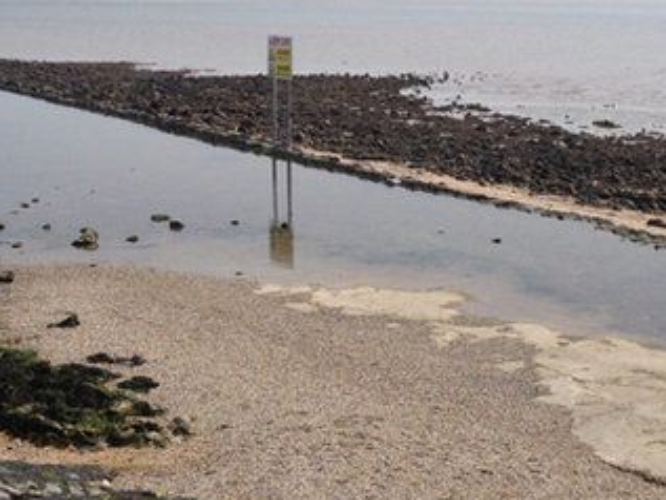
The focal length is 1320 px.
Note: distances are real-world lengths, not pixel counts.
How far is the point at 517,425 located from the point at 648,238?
1496 cm

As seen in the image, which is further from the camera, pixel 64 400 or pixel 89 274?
pixel 89 274

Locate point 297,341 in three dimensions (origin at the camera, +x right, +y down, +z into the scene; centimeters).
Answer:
(-56, 145, 2103)

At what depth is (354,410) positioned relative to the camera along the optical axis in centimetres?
1728

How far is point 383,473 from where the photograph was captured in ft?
49.0

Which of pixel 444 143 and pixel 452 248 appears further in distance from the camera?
pixel 444 143

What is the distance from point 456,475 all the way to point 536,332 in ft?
24.0

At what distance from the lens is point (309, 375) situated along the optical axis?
19.0 meters

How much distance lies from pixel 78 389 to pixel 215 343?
353cm

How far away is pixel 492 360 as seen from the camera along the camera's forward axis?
2005cm

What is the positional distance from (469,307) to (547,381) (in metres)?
5.10

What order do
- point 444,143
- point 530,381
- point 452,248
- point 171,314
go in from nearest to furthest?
point 530,381 → point 171,314 → point 452,248 → point 444,143

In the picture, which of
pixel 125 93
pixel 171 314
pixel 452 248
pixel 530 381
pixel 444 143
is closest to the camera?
pixel 530 381

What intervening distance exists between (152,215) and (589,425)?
61.9 feet

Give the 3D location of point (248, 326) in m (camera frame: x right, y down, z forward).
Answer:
(-1.39, 1.27, 22.03)

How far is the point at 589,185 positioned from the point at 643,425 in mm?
22202

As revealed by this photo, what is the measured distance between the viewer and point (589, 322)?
75.2 ft

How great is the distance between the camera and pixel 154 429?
53.9ft

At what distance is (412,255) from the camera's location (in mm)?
28939

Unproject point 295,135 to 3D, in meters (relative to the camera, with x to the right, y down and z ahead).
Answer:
(-1.38, -4.22, 49.07)

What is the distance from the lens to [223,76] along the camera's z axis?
7912 cm

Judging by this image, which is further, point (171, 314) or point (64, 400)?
point (171, 314)

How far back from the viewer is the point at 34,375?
60.3ft
